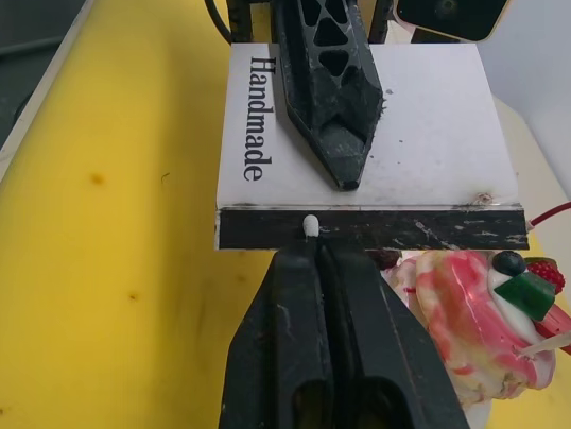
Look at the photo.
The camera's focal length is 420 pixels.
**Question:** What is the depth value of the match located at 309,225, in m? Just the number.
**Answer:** 0.107

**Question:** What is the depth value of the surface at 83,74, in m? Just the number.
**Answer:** 0.215

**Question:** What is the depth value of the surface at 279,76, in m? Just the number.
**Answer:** 0.132

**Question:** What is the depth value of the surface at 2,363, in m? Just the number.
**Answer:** 0.134

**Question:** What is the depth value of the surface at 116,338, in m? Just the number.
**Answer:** 0.157

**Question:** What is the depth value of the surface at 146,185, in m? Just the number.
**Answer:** 0.202

